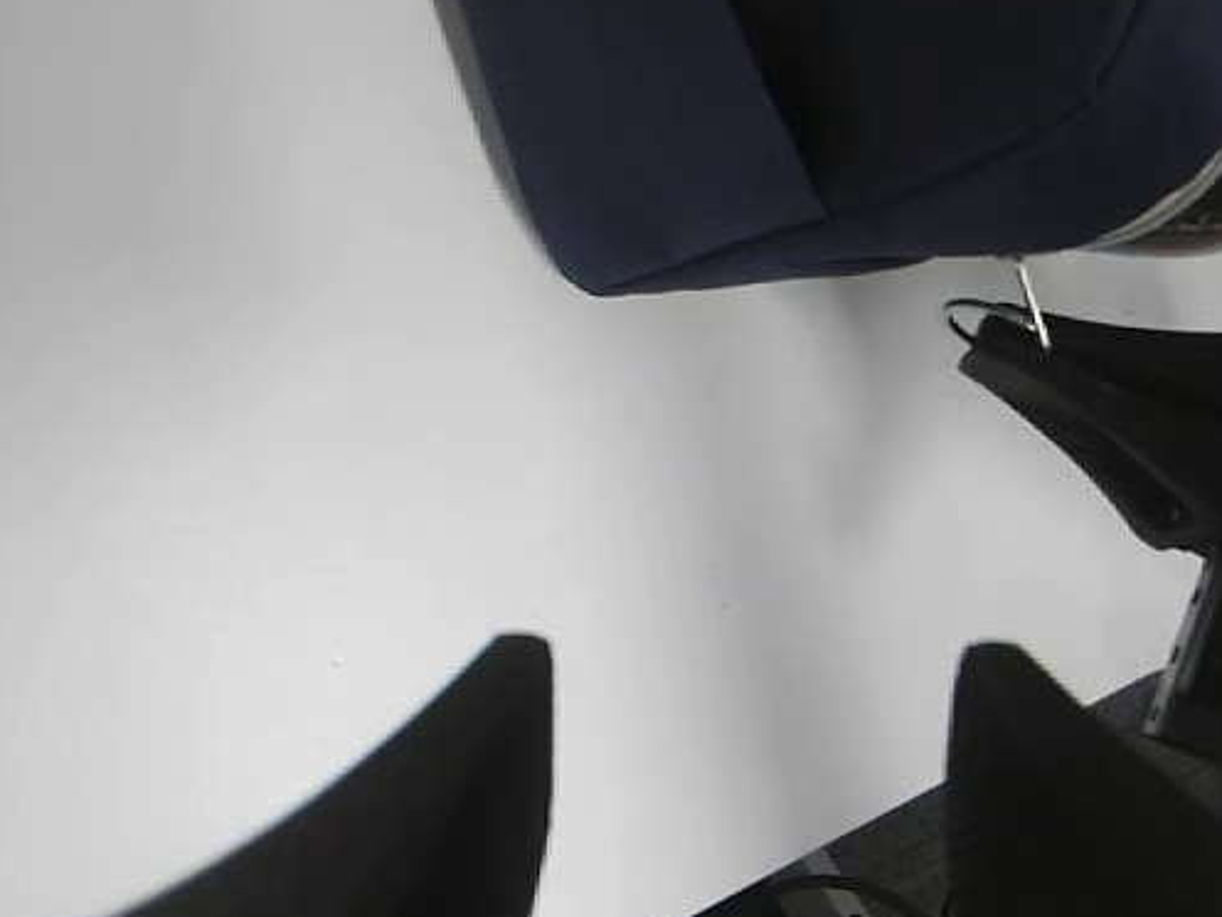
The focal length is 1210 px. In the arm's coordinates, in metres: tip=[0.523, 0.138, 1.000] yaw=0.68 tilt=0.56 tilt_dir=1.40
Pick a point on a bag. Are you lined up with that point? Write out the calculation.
Bag: pixel (792, 87)
Spot straight below the gripper: (382, 546)
Offset right in the image ≈ 0.054 m
Offset up in the image ≈ 0.098 m
Image right, in the arm's axes = (cos(yaw), sin(yaw)) = (cos(0.68), sin(0.68)) = (0.778, 0.629)
Image up, in the arm's axes = (-sin(yaw), cos(yaw)) = (-0.629, 0.778)
Move = offset right × image right + offset up × image up = 0.054 × (0.778, 0.629) + 0.098 × (-0.629, 0.778) = (-0.020, 0.110) m
Goal = tip + move = (0.523, 0.138) + (-0.020, 0.110) = (0.503, 0.248) m
Length of the move = √((-0.020)² + 0.110²) = 0.112 m
Lined up (within 0.02 m)? 0.112 ≥ 0.02, so no
